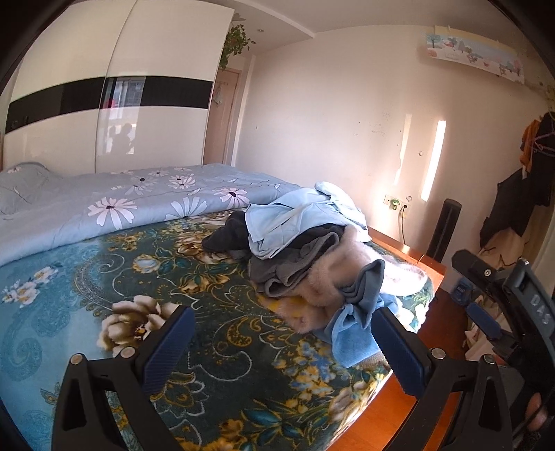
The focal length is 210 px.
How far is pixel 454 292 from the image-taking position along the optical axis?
1304mm

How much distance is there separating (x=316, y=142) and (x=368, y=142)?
2.099 feet

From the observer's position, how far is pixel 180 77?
1.304 metres

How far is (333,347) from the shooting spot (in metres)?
0.265

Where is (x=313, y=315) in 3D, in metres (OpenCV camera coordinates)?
(0.052, 0.118, 0.318)

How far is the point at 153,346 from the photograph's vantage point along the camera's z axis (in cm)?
6.7

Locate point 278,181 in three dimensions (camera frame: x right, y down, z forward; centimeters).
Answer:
(-1.1, -28.6, 101.3)

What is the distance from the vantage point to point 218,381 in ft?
0.749

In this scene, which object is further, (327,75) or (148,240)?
(327,75)

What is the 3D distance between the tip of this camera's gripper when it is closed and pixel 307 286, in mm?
202

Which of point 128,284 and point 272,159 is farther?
point 272,159

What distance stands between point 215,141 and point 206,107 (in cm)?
178.7

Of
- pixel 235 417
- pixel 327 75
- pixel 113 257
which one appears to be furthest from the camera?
pixel 327 75

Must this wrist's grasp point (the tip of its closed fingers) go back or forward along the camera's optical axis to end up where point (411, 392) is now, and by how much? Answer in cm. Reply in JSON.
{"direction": "back", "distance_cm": 7.3}

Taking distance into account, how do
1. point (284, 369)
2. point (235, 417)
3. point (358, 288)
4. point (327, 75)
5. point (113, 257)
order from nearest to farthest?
point (235, 417) → point (284, 369) → point (358, 288) → point (113, 257) → point (327, 75)

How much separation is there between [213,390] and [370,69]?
8.022 ft

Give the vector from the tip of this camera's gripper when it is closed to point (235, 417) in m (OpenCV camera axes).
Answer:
(-0.054, 0.179, 0.056)

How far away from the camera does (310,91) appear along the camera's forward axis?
204.7 cm

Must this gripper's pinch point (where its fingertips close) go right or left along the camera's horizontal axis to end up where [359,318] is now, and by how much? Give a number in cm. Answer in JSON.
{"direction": "right", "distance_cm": 11.5}

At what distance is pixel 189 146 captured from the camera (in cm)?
170.3

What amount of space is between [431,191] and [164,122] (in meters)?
2.320

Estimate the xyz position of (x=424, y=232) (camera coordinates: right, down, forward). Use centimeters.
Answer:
(120.9, -6.9, 148.6)

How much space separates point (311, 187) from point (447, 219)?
60.51 inches

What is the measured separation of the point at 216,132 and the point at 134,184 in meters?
2.874

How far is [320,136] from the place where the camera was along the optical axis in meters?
2.114

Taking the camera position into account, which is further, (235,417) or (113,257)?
(113,257)

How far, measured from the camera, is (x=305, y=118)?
2203 millimetres
